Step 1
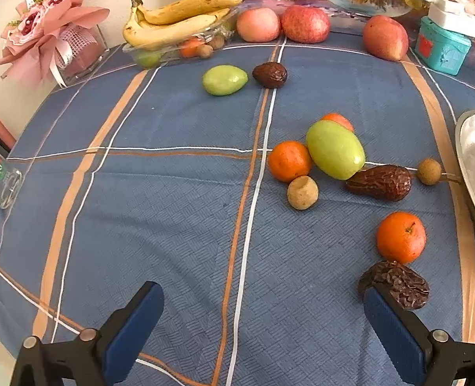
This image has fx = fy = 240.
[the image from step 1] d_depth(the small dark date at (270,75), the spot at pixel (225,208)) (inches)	2.1
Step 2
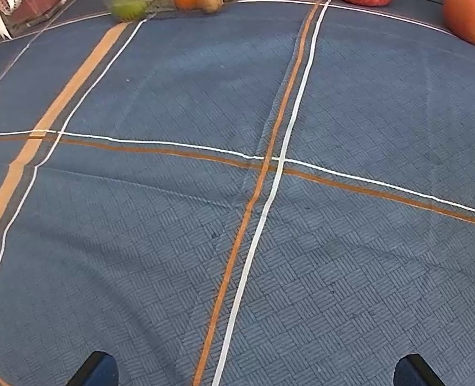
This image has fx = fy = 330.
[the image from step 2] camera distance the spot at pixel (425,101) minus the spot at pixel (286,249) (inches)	1.6
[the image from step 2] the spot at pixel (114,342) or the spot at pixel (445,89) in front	spot at pixel (114,342)
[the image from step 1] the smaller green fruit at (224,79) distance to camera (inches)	10.2
